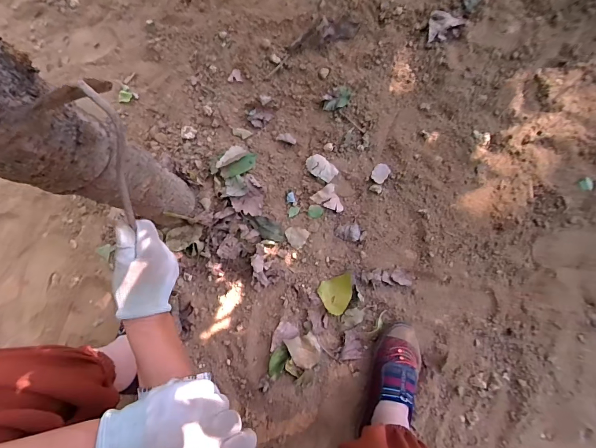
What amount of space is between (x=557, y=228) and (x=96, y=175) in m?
0.86

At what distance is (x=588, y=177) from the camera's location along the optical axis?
73.4 centimetres

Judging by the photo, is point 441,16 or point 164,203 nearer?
point 164,203

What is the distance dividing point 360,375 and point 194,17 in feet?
2.86

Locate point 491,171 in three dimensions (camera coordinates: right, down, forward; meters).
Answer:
(0.422, -0.114, 0.722)

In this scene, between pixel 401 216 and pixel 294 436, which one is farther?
pixel 401 216

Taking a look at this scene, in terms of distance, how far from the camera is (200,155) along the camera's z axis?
72.8 cm

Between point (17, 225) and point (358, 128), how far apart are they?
78.2cm

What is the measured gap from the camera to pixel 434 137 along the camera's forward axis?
0.74m

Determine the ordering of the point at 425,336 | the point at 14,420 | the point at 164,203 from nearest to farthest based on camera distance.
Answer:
the point at 14,420
the point at 164,203
the point at 425,336

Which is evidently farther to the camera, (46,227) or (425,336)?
(46,227)

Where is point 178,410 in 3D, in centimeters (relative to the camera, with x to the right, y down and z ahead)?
(-9.6, 15.0, 26.6)

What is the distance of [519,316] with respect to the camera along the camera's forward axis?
64.4cm

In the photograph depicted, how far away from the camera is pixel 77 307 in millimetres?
691

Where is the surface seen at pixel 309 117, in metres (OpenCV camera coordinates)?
(0.026, -0.243, 0.753)

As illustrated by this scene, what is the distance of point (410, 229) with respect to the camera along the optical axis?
27.48 inches

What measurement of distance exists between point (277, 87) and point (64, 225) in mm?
561

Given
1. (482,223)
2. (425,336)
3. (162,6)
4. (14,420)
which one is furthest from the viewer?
(162,6)

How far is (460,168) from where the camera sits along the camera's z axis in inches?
28.48

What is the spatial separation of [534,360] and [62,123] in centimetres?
80.7

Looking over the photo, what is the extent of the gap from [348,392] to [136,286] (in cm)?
44.4

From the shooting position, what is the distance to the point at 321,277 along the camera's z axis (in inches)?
26.80

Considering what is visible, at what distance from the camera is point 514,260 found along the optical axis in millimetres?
687
